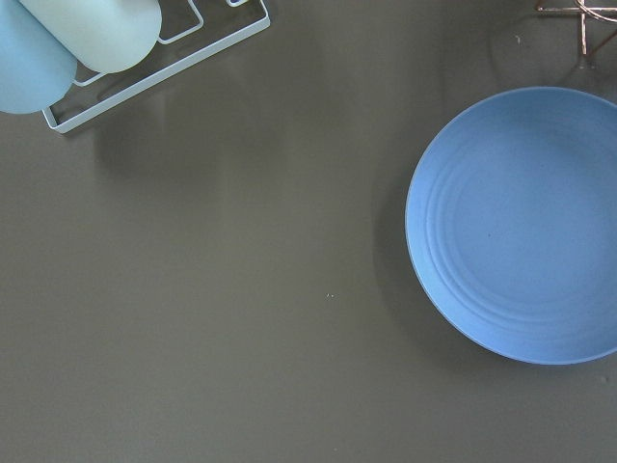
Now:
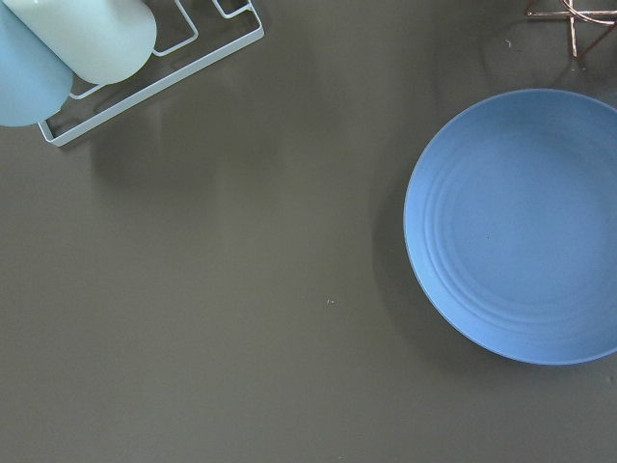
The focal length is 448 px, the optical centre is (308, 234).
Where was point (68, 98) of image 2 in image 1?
[72, 85]
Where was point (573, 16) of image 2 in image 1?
[584, 13]
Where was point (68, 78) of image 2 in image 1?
[72, 66]
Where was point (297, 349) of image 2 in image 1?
[296, 342]
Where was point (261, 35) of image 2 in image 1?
[267, 24]
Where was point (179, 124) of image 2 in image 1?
[183, 114]
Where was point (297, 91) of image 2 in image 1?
[302, 82]
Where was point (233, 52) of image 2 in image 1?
[239, 42]
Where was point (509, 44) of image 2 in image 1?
[518, 40]
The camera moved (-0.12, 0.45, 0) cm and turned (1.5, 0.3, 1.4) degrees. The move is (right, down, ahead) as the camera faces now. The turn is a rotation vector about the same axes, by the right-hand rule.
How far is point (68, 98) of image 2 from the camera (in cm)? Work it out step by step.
In image 1: (72, 85)
Lens distortion: small
With the camera's turn undone = (72, 85) rotated by (-1.5, -0.3, -1.4) degrees = (68, 103)
Shift in y = 103 − 98 = 5 px, too small to triangulate
Depth by eye ≈ 43.1 cm
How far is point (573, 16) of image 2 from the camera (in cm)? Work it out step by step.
In image 1: (584, 13)
Lens distortion: small
With the camera's turn undone = (584, 13) rotated by (-1.5, -0.3, -1.4) degrees = (572, 22)
Shift in y = 22 − 16 = 6 px, too small to triangulate
Depth by eye ≈ 40.4 cm
